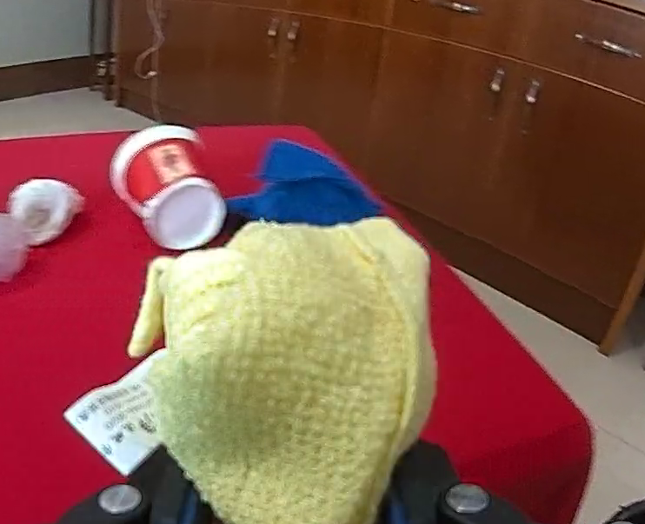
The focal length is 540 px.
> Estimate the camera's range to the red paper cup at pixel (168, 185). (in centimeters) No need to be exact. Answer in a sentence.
It's 34 centimetres away.
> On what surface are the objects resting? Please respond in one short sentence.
The objects are resting on a surface covered in red fabric.
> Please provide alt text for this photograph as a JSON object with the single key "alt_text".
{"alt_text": "A gripper holds up a textured piece of fabric in front of several small items, with wooden cabinets in the background."}
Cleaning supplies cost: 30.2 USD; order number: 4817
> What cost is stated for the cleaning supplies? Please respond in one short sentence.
The stated cost of the cleaning supplies is 30.2 USD.
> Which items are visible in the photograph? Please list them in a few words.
Yellow cloth, blue cloth, paper cup, white wad, labelled tag, cabinets
